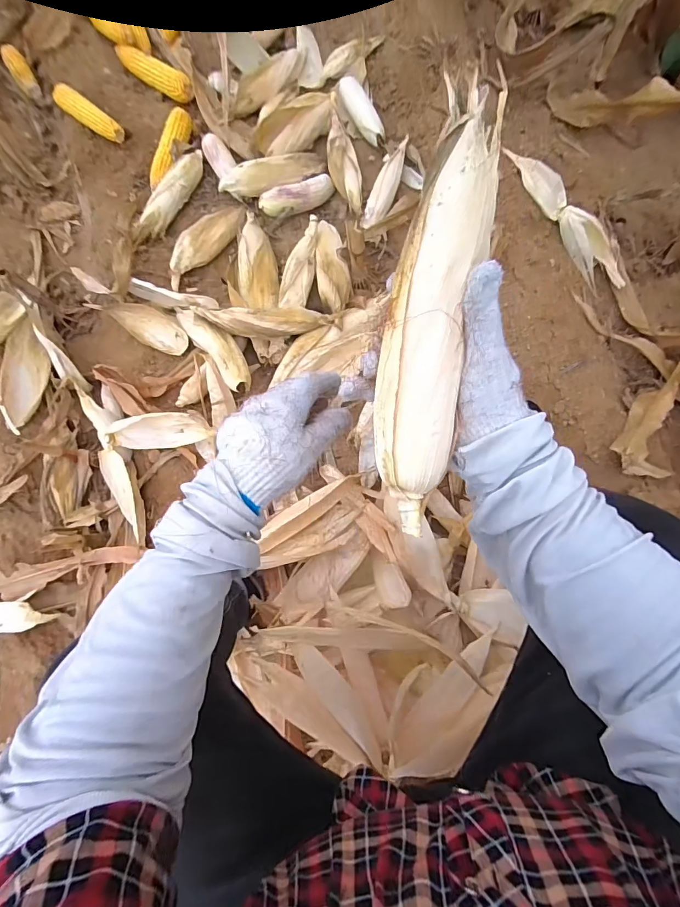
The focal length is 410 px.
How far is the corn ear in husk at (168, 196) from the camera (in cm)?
94.7
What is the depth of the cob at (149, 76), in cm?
101.6
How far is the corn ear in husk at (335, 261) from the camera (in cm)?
86.6
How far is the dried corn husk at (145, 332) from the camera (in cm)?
90.0
